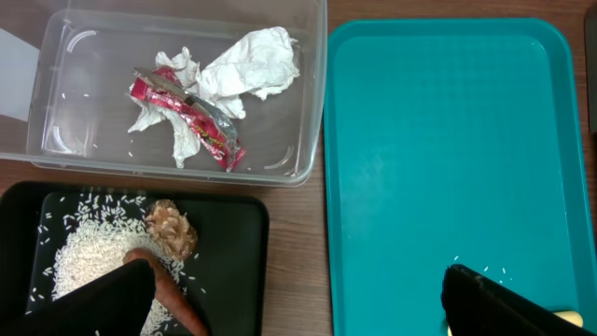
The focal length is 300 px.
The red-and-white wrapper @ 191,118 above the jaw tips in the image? yes
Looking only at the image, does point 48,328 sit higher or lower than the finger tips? lower
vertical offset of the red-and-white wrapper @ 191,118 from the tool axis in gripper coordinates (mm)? 22 millimetres down
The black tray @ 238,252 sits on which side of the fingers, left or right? left
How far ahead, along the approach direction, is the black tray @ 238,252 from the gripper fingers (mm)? roughly 194 millimetres
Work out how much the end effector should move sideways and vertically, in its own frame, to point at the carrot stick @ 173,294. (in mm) 133 millimetres left, then 186 millimetres down
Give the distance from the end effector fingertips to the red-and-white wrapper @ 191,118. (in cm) roughly 27.0 centimetres
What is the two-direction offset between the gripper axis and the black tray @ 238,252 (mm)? 69 millimetres left, then 163 millimetres down
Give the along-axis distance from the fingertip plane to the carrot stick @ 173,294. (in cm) roughly 15.5 centimetres
